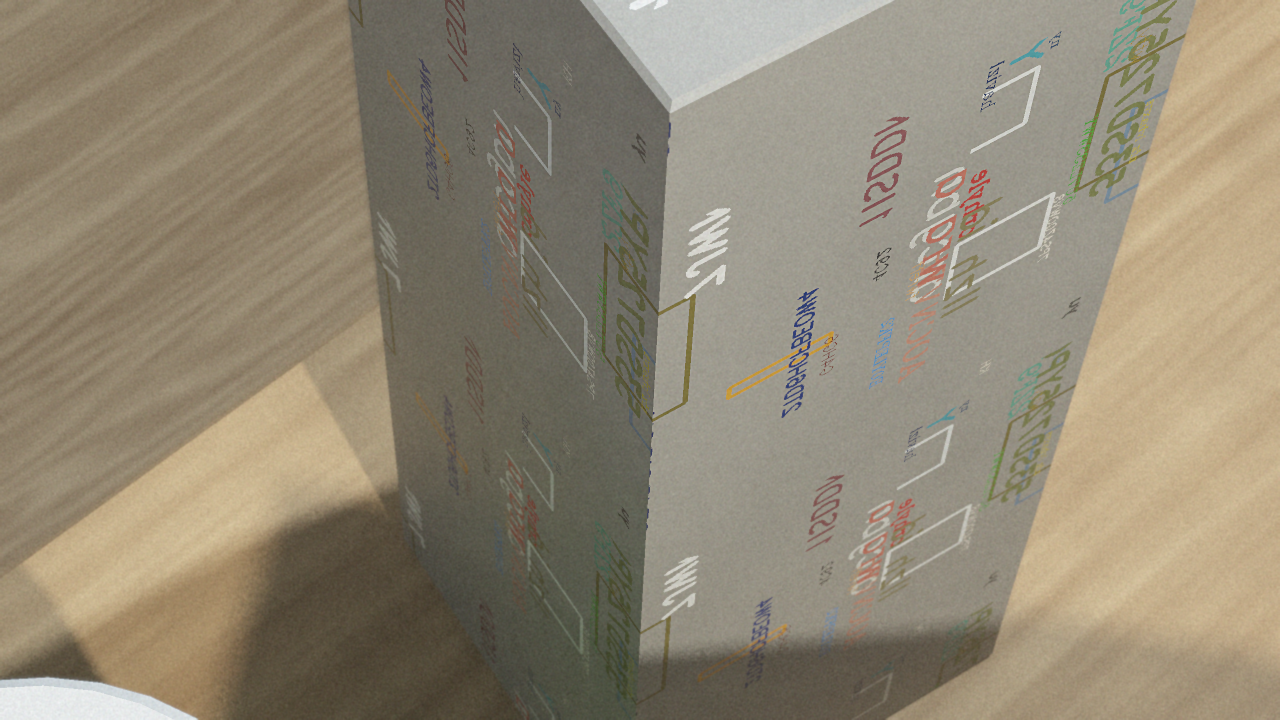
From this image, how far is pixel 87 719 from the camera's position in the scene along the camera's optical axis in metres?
0.334

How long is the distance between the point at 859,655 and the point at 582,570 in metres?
0.068

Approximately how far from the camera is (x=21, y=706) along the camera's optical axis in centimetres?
33.5

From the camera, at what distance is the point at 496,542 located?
0.431 metres

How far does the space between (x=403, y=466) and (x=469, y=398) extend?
6.4cm

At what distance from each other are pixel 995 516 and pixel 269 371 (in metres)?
0.820

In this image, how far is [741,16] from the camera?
0.284 meters

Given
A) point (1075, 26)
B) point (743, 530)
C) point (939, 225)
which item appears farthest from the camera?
point (743, 530)

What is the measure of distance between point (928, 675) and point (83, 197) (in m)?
0.860

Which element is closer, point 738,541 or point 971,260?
point 971,260

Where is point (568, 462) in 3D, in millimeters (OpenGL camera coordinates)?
(-10, -14, -373)

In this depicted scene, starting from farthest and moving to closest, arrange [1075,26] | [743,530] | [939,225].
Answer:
[743,530]
[939,225]
[1075,26]

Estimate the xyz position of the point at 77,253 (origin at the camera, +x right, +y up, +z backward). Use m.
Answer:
(-0.256, 0.049, -1.248)

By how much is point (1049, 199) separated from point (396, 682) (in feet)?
0.585

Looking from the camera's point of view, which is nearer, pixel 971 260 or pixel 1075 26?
pixel 1075 26

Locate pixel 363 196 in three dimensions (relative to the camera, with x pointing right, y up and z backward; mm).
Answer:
(-128, 76, -1268)

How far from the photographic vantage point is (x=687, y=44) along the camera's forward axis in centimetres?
28.2

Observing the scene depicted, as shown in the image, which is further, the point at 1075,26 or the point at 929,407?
the point at 929,407

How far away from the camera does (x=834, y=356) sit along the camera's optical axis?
1.138 ft

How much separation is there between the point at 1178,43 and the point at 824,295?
0.175 feet

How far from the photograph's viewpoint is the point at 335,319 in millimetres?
1233

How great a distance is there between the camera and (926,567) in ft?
1.404

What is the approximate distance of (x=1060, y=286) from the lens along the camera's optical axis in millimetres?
372
